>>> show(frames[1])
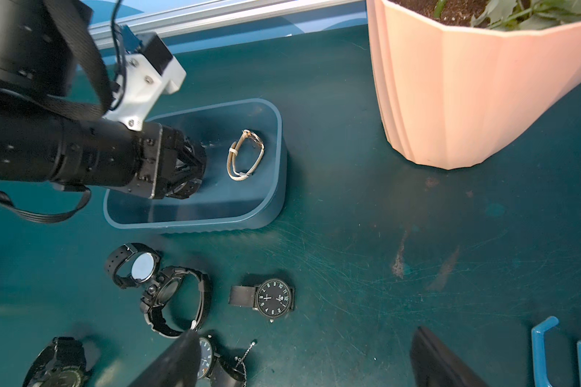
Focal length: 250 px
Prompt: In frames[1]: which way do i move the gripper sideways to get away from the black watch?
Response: right

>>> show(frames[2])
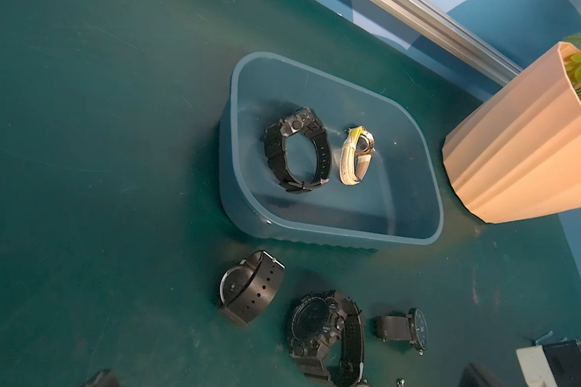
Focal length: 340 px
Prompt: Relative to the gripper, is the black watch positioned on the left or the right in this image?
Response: right

